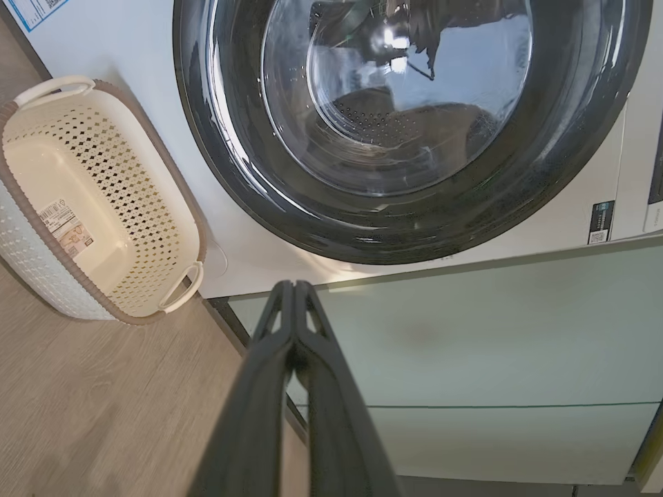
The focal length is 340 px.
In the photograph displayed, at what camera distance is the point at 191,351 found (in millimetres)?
669

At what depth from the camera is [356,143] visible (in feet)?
1.500

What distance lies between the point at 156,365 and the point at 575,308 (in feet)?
2.288

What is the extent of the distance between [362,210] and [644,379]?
1.960 ft

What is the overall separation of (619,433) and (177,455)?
0.892 metres

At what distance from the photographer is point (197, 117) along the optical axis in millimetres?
414

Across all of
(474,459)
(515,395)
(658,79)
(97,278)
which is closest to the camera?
(658,79)

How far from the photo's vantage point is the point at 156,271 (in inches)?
20.42

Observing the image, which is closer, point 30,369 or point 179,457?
point 30,369

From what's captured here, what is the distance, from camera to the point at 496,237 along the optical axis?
0.456m

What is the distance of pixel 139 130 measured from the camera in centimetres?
45.2

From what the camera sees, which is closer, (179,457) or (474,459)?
(179,457)

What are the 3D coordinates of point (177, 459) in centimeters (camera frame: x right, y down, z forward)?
(-28.0, 38.7, 58.9)

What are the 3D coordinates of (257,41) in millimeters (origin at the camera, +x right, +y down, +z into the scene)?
(-88, -249, 389)

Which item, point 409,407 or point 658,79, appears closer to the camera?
point 658,79

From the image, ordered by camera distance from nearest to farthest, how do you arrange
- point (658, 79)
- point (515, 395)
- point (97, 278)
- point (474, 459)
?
point (658, 79) < point (97, 278) < point (515, 395) < point (474, 459)

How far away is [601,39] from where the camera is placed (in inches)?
12.98

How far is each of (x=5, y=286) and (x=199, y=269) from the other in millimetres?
244

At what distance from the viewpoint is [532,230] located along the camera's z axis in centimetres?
47.7

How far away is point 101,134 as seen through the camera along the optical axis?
1.494 ft

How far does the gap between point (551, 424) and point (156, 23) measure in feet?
3.324

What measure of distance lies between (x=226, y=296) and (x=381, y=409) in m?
0.476

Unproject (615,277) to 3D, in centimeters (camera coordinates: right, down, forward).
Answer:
(39.6, 4.1, 50.4)
